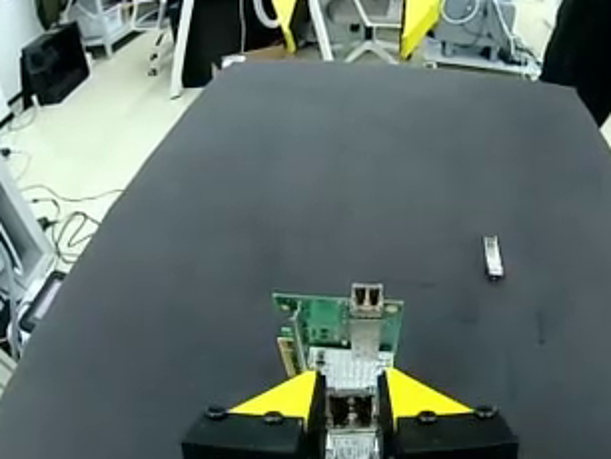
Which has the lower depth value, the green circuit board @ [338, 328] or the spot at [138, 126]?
The green circuit board @ [338, 328]
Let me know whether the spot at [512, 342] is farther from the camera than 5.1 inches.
Yep
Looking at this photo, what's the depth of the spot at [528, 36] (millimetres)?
2870 millimetres
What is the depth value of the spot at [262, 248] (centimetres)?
43.7 centimetres
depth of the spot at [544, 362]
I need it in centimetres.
30.2 centimetres
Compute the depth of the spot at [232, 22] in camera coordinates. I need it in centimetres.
222.8 centimetres
